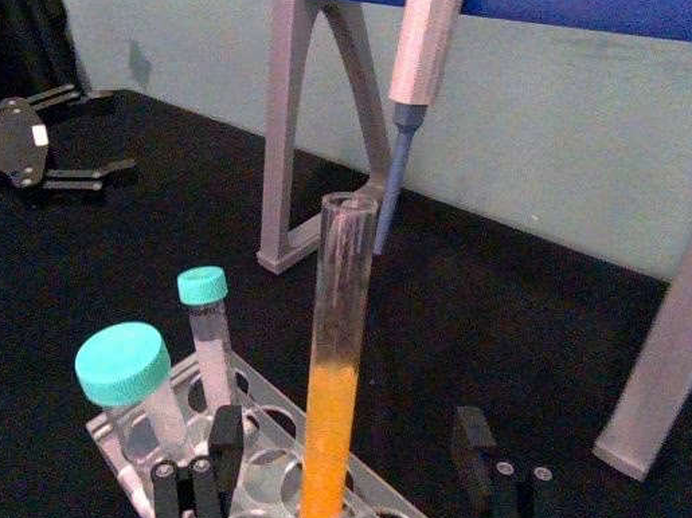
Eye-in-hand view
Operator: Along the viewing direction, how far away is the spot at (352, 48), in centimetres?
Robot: 40.4
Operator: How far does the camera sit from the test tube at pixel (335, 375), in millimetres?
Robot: 193
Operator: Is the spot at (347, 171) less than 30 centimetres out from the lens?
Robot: no
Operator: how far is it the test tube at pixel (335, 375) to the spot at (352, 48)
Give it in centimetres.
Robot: 29.3
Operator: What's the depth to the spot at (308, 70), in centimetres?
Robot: 55.4
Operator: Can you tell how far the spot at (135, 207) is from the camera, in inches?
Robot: 20.9
